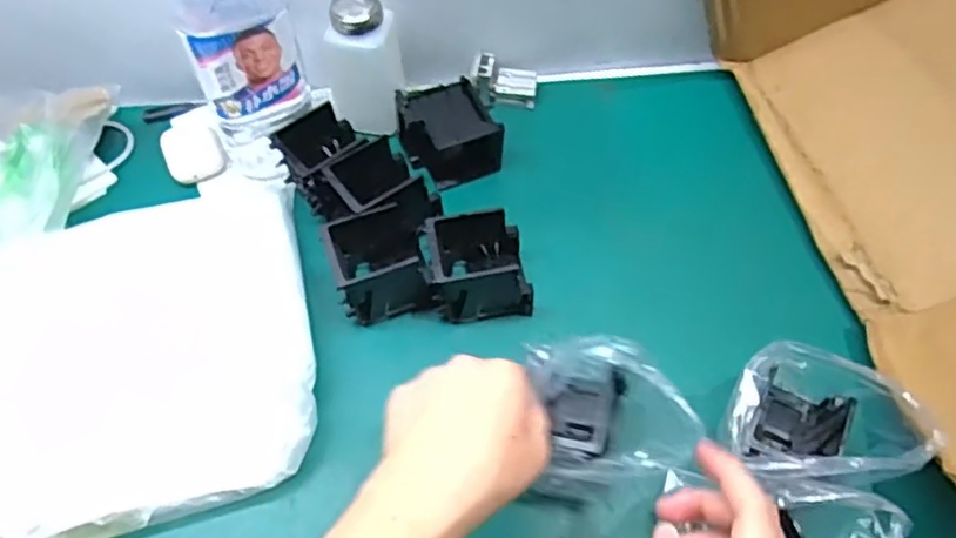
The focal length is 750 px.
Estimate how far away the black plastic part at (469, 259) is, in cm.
56.0
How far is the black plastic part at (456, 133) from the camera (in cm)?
63.5
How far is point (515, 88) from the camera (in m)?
0.675
